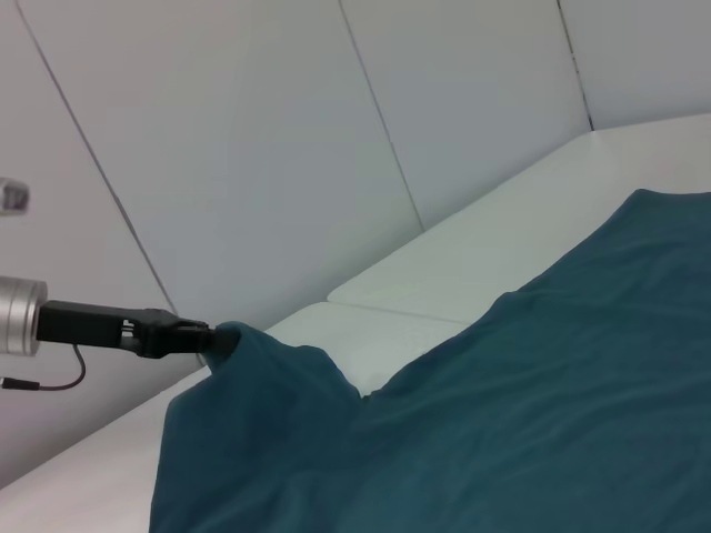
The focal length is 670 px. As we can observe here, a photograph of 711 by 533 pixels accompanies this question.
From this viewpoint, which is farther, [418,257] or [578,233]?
[418,257]

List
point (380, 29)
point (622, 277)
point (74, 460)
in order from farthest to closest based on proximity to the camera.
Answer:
1. point (380, 29)
2. point (74, 460)
3. point (622, 277)

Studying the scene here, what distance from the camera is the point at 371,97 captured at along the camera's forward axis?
0.968 meters

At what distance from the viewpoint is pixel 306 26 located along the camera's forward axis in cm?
90.2

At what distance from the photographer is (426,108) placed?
3.340 ft

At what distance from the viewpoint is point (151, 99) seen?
807mm

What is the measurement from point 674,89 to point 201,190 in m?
0.715

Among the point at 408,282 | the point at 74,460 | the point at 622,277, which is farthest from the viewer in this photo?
the point at 408,282

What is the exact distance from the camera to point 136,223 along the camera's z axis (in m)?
0.812

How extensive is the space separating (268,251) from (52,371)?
297 millimetres

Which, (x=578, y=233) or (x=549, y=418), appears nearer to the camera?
(x=549, y=418)

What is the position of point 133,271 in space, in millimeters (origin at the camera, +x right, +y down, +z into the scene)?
(-275, 2, 816)

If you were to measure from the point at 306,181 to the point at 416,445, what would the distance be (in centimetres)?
52.5

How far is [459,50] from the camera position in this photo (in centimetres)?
103.5

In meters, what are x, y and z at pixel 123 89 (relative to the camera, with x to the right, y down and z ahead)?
(-0.276, -0.210, 0.790)

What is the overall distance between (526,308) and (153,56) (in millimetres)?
524

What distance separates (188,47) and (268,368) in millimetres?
463

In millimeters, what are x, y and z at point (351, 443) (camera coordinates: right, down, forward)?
(-8, 131, 506)

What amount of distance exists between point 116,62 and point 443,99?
18.84 inches

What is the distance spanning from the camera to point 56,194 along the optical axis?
76.2 centimetres

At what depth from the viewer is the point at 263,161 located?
89.0 cm

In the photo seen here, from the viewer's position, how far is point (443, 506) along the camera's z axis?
1.338ft
